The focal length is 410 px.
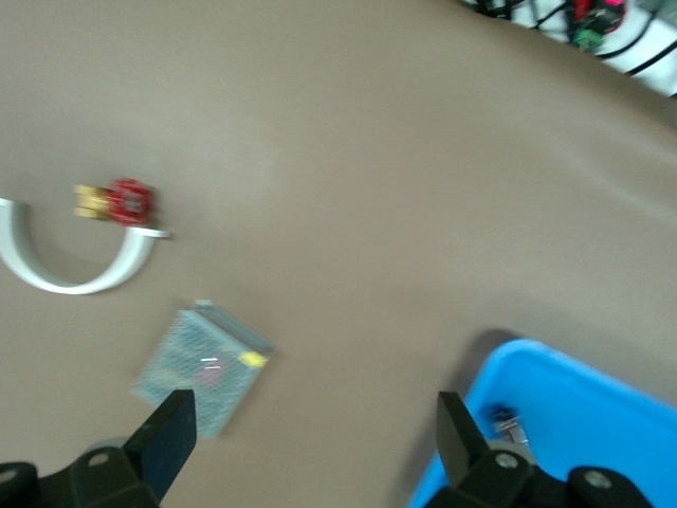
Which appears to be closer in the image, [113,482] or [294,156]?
[113,482]

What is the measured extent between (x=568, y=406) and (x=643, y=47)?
1.256 ft

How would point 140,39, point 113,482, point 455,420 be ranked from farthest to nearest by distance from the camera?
point 140,39 > point 455,420 > point 113,482

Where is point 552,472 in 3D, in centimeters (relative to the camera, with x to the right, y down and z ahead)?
(24.1, 24.5, 46.5)

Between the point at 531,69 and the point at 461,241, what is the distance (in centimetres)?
19.7

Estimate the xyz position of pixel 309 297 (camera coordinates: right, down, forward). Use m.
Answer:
(-0.037, 0.044, 0.463)

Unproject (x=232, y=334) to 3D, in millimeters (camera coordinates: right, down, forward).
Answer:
(-118, 82, 441)

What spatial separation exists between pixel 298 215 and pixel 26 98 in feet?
1.095

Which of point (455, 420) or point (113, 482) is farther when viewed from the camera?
point (455, 420)

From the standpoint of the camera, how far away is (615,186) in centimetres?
44.1

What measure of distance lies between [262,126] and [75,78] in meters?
0.218

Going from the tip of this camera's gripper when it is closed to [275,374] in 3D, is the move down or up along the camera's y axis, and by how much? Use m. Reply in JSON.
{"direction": "down", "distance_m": 0.071}

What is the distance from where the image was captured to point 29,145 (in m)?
0.462

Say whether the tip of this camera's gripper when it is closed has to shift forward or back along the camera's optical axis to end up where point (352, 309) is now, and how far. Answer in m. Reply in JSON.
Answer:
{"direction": "forward", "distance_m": 0.298}

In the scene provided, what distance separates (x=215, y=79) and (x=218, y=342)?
0.286 metres

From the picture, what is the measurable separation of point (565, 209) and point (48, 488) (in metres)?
0.481

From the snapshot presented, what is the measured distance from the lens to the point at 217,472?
0.482m

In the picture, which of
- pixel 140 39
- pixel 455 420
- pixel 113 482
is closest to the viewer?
pixel 113 482

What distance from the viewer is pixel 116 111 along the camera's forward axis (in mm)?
455

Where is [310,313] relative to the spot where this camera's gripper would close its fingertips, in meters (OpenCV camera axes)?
(-0.025, 0.000, 0.300)

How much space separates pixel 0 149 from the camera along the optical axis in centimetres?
46.4

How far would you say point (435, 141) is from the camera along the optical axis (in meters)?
0.445

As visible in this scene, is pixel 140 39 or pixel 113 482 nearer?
pixel 113 482

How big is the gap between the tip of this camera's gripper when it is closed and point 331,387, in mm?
318

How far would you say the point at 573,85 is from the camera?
43.2cm

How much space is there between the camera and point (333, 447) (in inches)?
18.70

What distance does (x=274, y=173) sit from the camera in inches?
17.88
